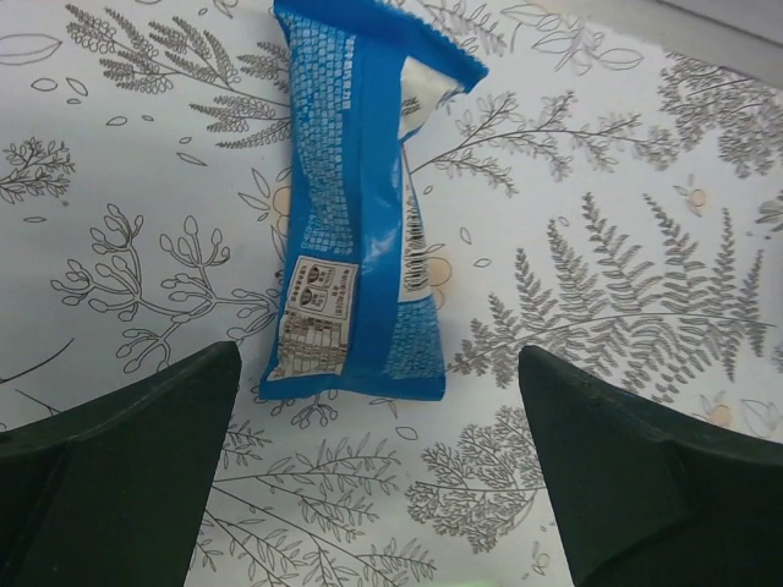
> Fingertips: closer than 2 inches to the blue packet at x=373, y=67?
no
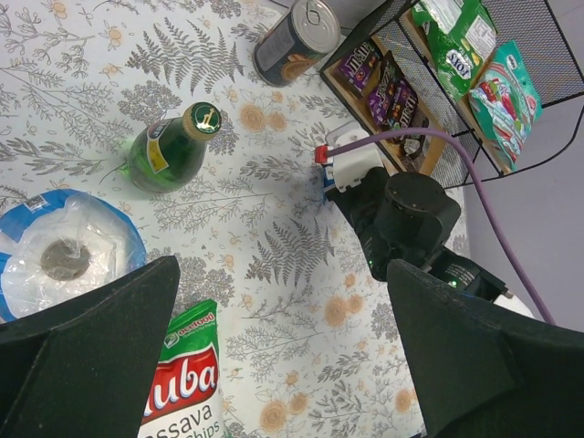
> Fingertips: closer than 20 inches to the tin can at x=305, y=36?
yes
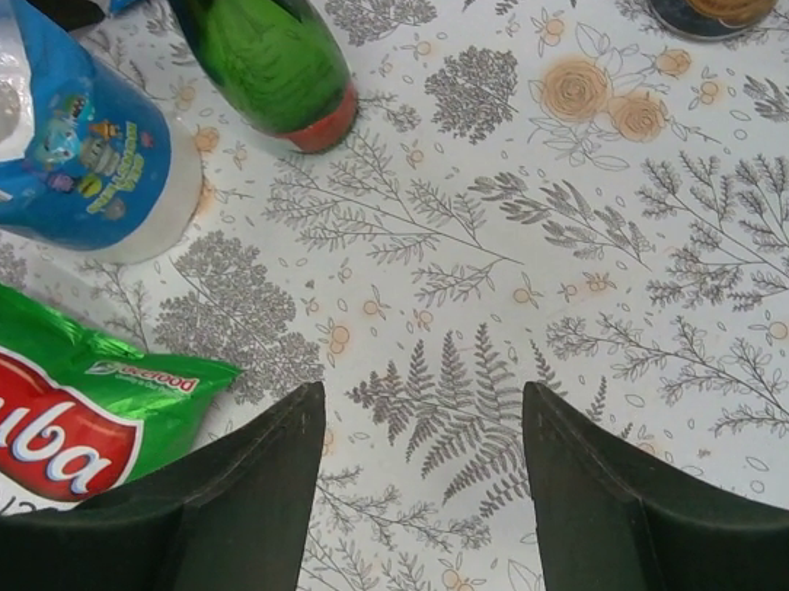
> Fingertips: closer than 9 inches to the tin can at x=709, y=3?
no
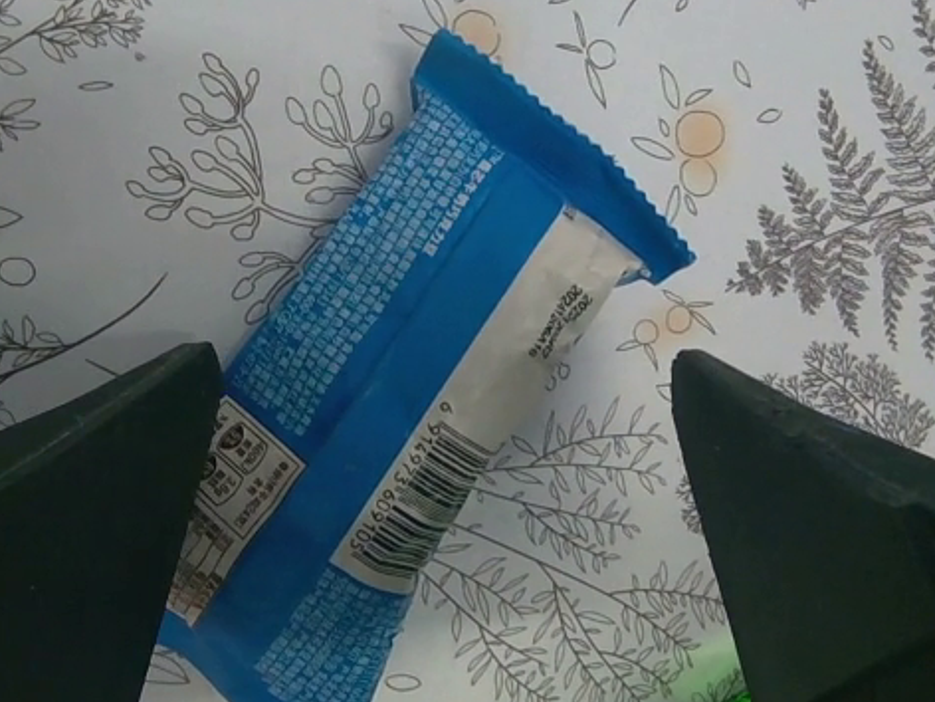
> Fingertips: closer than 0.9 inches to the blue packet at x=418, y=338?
yes
